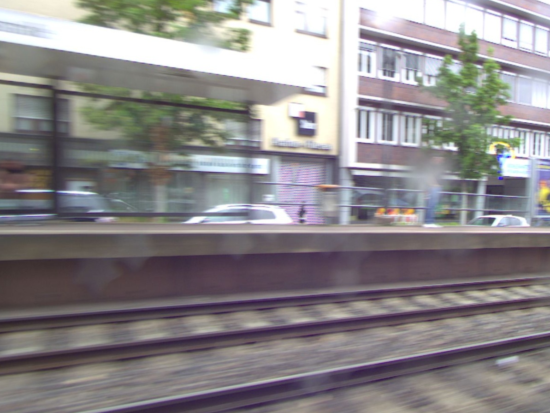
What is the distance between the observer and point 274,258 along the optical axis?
8.52 meters

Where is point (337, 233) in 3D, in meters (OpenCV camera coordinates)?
(1.16, 0.48, 8.23)

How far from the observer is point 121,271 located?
7.54 metres

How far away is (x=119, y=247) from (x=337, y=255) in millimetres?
4073

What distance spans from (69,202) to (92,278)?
1.96 m

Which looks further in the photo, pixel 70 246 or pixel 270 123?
pixel 270 123

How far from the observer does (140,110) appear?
16.3 m

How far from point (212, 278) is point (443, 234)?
4.77 m

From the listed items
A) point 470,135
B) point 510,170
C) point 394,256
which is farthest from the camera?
point 510,170

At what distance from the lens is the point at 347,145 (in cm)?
2167

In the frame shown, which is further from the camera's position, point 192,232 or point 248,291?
point 248,291

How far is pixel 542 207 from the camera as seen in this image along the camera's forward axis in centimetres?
1363

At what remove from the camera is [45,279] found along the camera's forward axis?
23.6ft

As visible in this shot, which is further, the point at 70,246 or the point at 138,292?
the point at 138,292

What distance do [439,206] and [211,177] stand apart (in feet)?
38.2

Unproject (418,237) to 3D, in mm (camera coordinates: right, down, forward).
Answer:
(2928, 605, 8952)

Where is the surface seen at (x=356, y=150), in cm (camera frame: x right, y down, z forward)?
(413, -275, 2272)

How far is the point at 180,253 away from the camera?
7870 millimetres

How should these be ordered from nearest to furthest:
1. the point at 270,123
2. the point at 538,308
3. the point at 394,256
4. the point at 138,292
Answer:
1. the point at 538,308
2. the point at 138,292
3. the point at 394,256
4. the point at 270,123

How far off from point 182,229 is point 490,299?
16.2ft

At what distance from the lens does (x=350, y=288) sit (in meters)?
7.58

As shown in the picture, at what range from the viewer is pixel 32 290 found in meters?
7.14

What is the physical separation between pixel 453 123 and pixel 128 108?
642 inches
